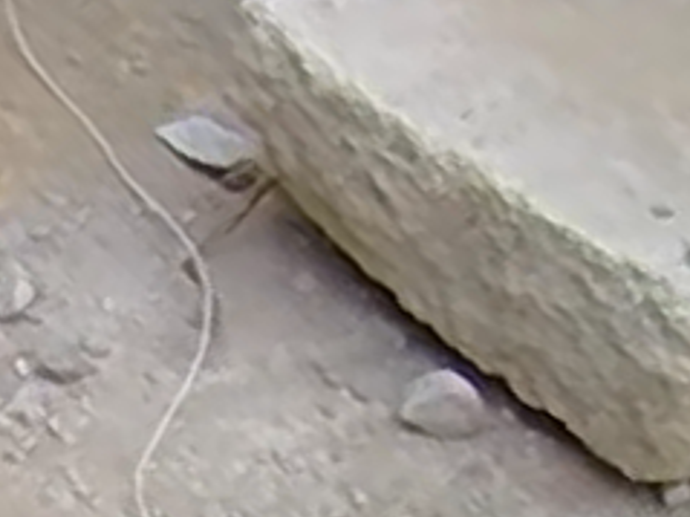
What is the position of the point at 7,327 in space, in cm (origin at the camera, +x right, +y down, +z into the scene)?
(-11.3, 2.3, 56.3)

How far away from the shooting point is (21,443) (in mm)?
522

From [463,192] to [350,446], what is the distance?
0.293 feet

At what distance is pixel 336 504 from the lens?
52.0cm

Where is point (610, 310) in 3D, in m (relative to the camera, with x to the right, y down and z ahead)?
(0.076, 0.015, 0.504)

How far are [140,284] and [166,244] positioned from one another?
25mm

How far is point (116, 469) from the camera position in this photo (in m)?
0.516

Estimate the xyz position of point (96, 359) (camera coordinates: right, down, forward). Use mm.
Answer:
(-82, 33, 556)

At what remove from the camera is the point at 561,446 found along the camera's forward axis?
0.552 metres

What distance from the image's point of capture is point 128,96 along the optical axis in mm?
693

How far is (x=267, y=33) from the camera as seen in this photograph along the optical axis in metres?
0.562

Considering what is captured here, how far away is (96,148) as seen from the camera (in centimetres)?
65.6

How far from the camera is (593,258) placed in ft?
1.649

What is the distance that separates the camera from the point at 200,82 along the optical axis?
2.313 ft
